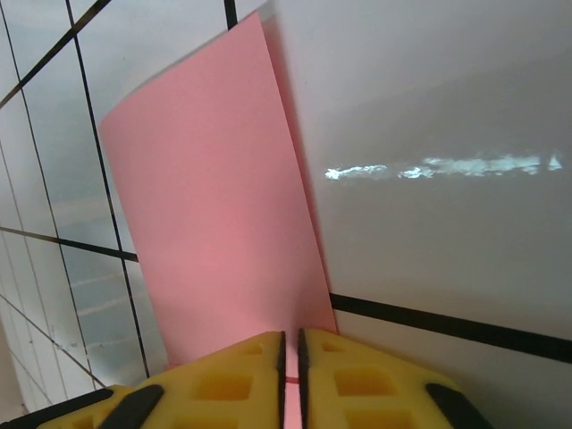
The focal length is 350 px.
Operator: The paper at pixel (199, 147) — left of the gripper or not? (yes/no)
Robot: yes
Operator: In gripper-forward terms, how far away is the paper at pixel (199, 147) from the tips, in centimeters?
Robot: The paper at pixel (199, 147) is 3.7 cm ahead.
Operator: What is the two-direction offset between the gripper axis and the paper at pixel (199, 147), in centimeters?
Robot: It's 2.8 cm left and 4.4 cm up in the gripper's frame.
